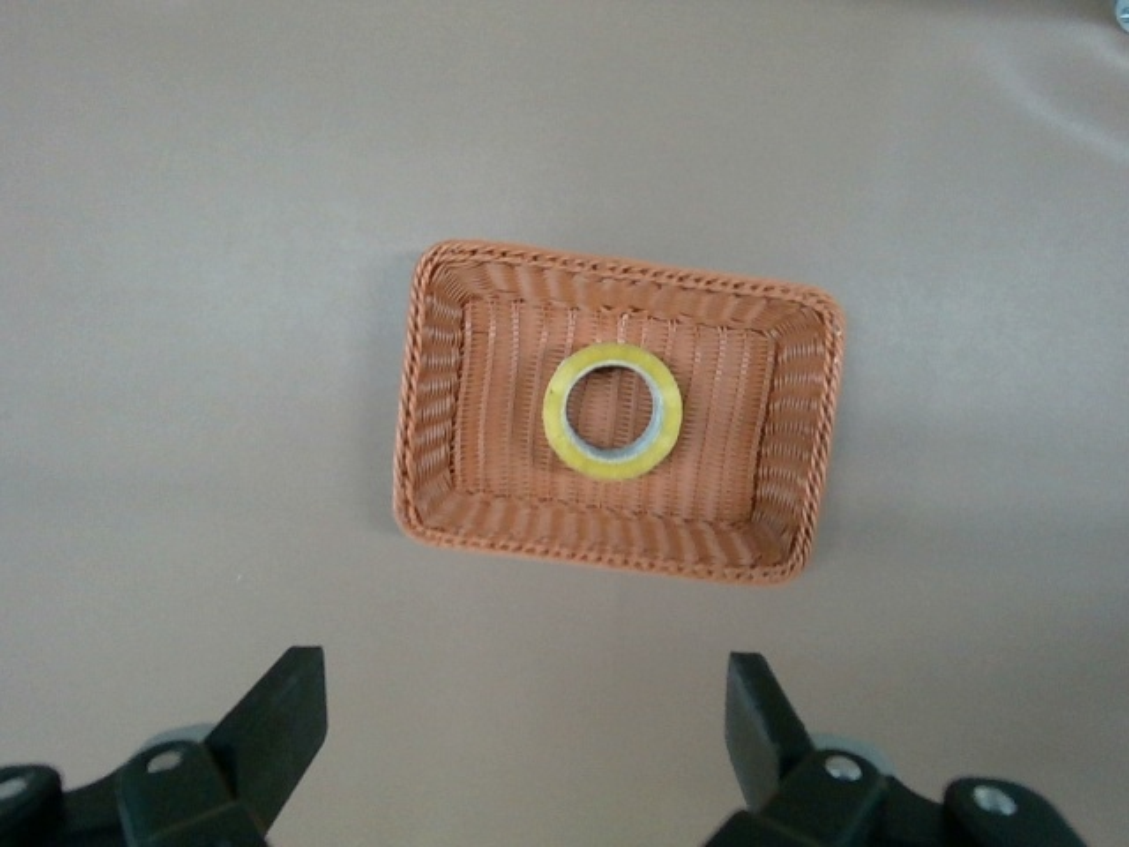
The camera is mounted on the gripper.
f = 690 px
Input: Would the gripper need to open wider for the brown basket at [750, 348] than for the tape?
Output: yes
Input: Would pulling the brown basket at [750, 348] to the left bring it closer to the centre of the photo?
Output: yes
Input: If you moved each item into the custom-cut foam slot meant for the other, which would refuse to go in, the tape or the brown basket at [750, 348]?
Output: the brown basket
